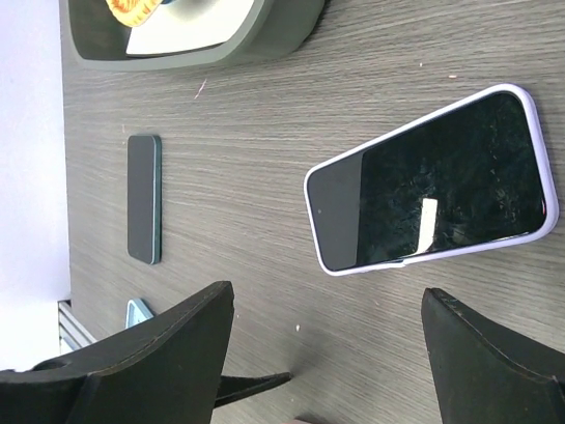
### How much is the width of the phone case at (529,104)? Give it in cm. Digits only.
7.5

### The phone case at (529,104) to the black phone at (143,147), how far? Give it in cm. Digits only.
40.7

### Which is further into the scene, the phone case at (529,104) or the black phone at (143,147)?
black phone

